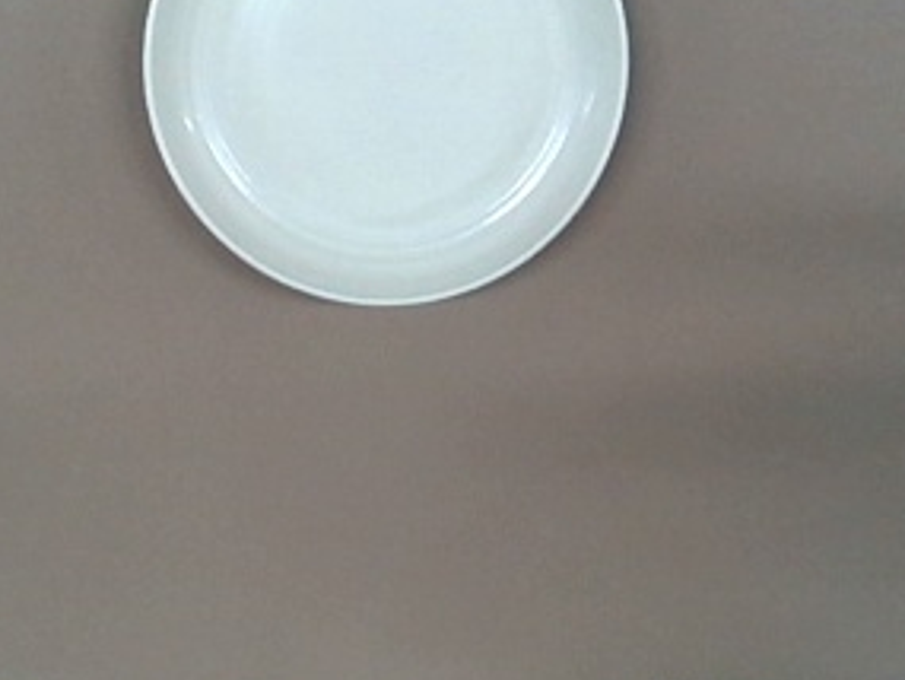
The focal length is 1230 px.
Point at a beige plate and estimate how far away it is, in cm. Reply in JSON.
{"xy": [388, 58], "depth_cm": 52.3}
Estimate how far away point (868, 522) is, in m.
0.580
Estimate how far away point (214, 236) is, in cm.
54.7
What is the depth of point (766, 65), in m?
0.527
